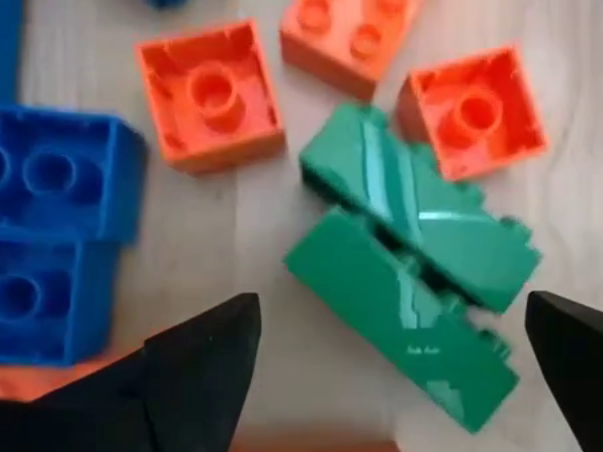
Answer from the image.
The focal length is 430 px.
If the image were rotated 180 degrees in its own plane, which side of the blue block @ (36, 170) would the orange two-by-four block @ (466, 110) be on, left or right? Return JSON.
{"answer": "left"}
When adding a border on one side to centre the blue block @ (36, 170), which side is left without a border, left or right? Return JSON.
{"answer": "right"}
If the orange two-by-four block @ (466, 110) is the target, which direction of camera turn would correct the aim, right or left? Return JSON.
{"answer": "right"}
